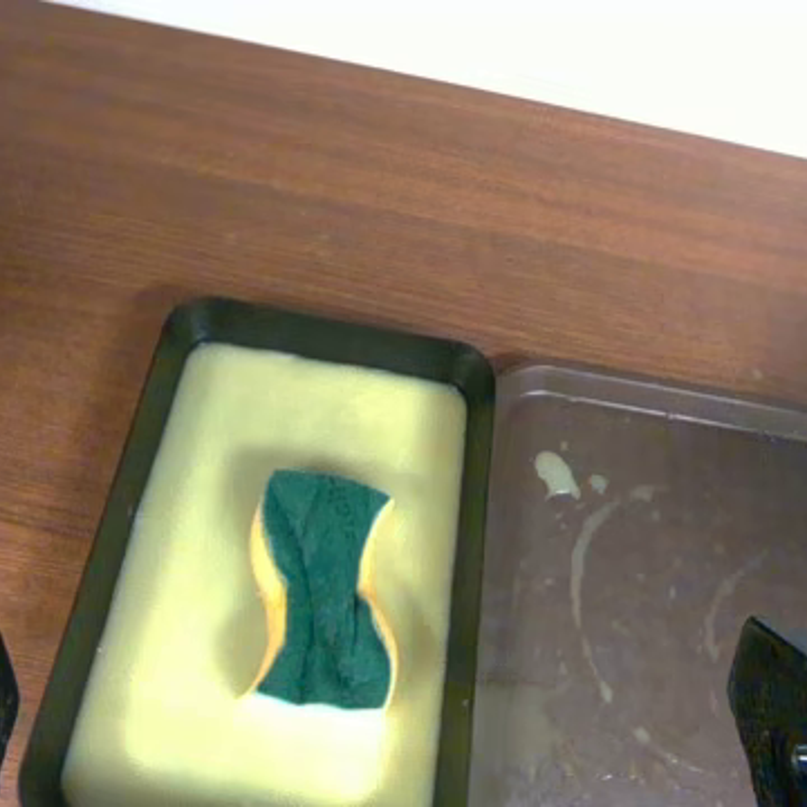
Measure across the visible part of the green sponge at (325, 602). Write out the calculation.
Physical span ≈ 11.0 cm
Edges: (323, 701), (329, 473)
Span in the image = sqrt((329 - 323)^2 + (701 - 473)^2) = 228 px
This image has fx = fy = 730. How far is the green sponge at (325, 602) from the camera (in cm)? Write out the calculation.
Distance from the camera = focal length * physical span / span in the image = 730 * 11.0 / 228 = 35.2 cm
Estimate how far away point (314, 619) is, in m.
0.354
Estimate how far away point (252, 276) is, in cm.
48.2
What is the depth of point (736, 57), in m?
0.540
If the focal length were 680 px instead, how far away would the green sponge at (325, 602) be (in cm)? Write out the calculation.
Distance from the camera = focal length * physical span / span in the image = 680 * 11.0 / 228 = 32.8 cm
